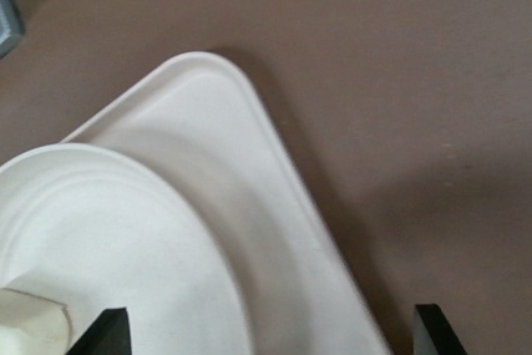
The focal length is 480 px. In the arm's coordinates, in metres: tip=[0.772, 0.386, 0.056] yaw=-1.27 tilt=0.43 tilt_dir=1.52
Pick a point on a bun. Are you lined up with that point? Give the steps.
Bun: at (3, 328)
Spot straight below the gripper: (327, 275)
Offset right in the picture: about -0.150 m
Offset up in the picture: about -0.028 m
Picture right, in the arm's axes = (cos(yaw), sin(yaw)) = (cos(-1.27), sin(-1.27)) = (0.296, -0.955)
Picture up, in the arm's axes = (-sin(yaw), cos(yaw)) = (0.955, 0.296)
Move = offset right * picture right + offset up * picture up = -0.150 * (0.296, -0.955) + (-0.028) * (0.955, 0.296) = (-0.071, 0.135) m
New position = tip + move = (0.772, 0.386) + (-0.071, 0.135) = (0.701, 0.521) m
Length of the move = sqrt((-0.071)^2 + 0.135^2) = 0.153 m
Lined up (within 0.02 m)? 0.153 >= 0.02, so no
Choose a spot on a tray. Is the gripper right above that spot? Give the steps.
Tray: at (283, 201)
Spot straight below the gripper: (327, 275)
Offset right in the picture: about -0.020 m
Offset up in the picture: about 0.032 m
Picture right, in the arm's axes = (cos(yaw), sin(yaw)) = (cos(-1.27), sin(-1.27)) = (0.296, -0.955)
Picture up, in the arm's axes = (-sin(yaw), cos(yaw)) = (0.955, 0.296)
Move = offset right * picture right + offset up * picture up = -0.020 * (0.296, -0.955) + 0.032 * (0.955, 0.296) = (0.025, 0.029) m
New position = tip + move = (0.772, 0.386) + (0.025, 0.029) = (0.797, 0.415) m
Length of the move = sqrt(0.025^2 + 0.029^2) = 0.038 m
Lined up (within 0.02 m)? 0.038 >= 0.02, so no
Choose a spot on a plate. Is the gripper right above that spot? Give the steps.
Plate: at (115, 237)
Spot straight below the gripper: (327, 275)
Offset right in the picture: about -0.117 m
Offset up in the picture: about 0.012 m
Picture right, in the arm's axes = (cos(yaw), sin(yaw)) = (cos(-1.27), sin(-1.27)) = (0.296, -0.955)
Picture up, in the arm's axes = (-sin(yaw), cos(yaw)) = (0.955, 0.296)
Move = offset right * picture right + offset up * picture up = -0.117 * (0.296, -0.955) + 0.012 * (0.955, 0.296) = (-0.023, 0.115) m
New position = tip + move = (0.772, 0.386) + (-0.023, 0.115) = (0.749, 0.501) m
Length of the move = sqrt((-0.023)^2 + 0.115^2) = 0.117 m
Lined up (within 0.02 m)? 0.117 >= 0.02, so no
